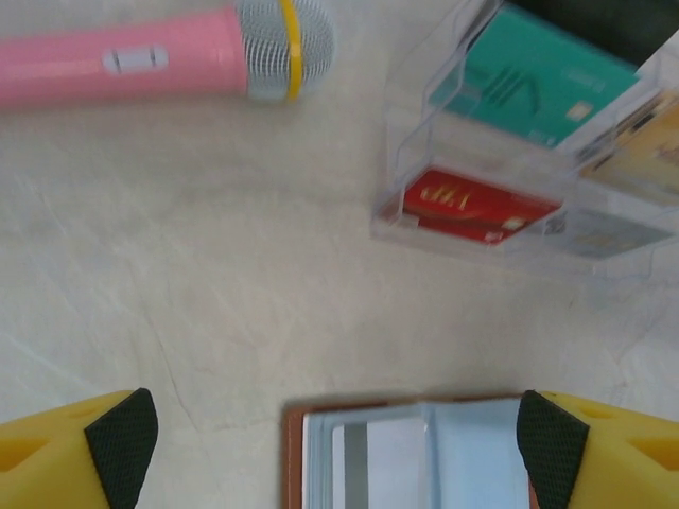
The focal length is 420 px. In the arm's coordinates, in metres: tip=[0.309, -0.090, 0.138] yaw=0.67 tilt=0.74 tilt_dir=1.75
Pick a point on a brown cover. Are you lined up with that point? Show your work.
Brown cover: pixel (293, 414)
Where the gripper would land, going straight down: (236, 369)
Gap right in the image ≈ 0.028 m
Gap up in the image ≈ -0.022 m
Image right, in the arm's axes = (cos(yaw), sin(yaw)) = (cos(0.67), sin(0.67)) = (0.784, 0.621)
Image up, in the arm's axes = (-sin(yaw), cos(yaw)) = (-0.621, 0.784)
Move = gap right × image right + gap up × image up = 0.028 × (0.784, 0.621) + (-0.022) × (-0.621, 0.784) = (0.036, 0.000) m
Goal = tip + move = (0.309, -0.090) + (0.036, 0.000) = (0.345, -0.090) m
Length of the move = √(0.036² + 0.000²) = 0.036 m
Lined up (within 0.02 m)? 0.036 ≥ 0.02, so no
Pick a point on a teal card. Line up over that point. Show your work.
Teal card: pixel (538, 82)
Where the gripper would land, going straight down: (236, 369)
Gap right in the image ≈ 0.121 m
Gap up in the image ≈ 0.134 m
Image right, in the arm's axes = (cos(yaw), sin(yaw)) = (cos(0.67), sin(0.67)) = (0.784, 0.621)
Image up, in the arm's axes = (-sin(yaw), cos(yaw)) = (-0.621, 0.784)
Move = gap right × image right + gap up × image up = 0.121 × (0.784, 0.621) + 0.134 × (-0.621, 0.784) = (0.012, 0.180) m
Goal = tip + move = (0.309, -0.090) + (0.012, 0.180) = (0.321, 0.090) m
Length of the move = √(0.012² + 0.180²) = 0.180 m
Already lined up (within 0.02 m)? 0.180 ≥ 0.02, so no
